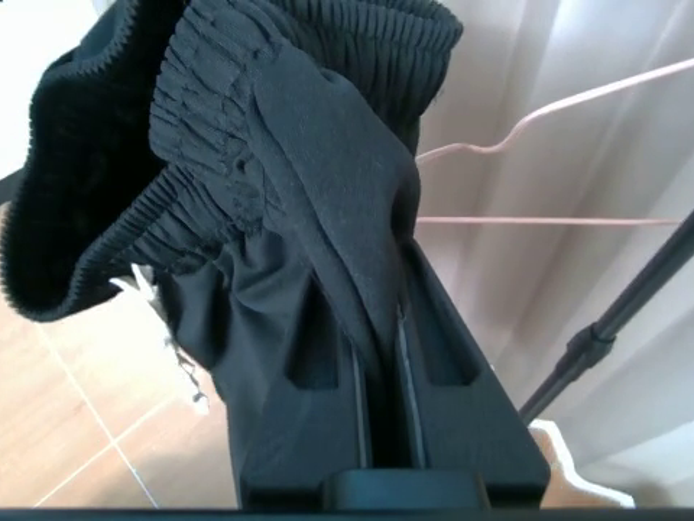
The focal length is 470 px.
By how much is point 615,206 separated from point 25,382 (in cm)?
151.6

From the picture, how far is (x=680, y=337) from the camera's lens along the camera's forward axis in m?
0.762

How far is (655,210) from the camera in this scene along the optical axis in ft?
1.977

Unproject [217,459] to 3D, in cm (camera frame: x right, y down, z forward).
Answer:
(-34.5, 52.8, 121.3)

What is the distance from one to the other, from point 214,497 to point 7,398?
67.0 cm

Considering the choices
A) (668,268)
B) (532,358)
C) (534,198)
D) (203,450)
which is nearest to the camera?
(668,268)

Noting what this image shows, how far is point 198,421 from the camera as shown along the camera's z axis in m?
1.263

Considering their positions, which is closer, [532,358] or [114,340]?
[532,358]

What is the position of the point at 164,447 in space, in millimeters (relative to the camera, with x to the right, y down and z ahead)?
(-489, 500, 1212)

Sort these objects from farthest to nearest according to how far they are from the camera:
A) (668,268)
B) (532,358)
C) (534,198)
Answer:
(532,358), (534,198), (668,268)

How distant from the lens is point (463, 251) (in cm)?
100.8

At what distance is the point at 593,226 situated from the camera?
2.419 feet

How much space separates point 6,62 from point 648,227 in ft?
6.037

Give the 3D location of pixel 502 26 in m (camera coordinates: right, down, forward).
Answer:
(0.219, -0.330, 0.661)

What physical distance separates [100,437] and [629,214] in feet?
4.297

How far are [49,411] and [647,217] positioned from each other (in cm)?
145.2

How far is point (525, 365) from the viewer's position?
3.500ft

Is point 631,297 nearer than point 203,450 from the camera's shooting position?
Yes

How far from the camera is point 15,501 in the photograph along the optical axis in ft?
3.653

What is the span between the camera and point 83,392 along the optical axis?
50.46 inches

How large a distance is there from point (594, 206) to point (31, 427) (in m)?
1.446

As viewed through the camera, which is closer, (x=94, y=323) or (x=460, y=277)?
(x=460, y=277)

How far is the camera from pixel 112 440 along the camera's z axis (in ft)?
3.970
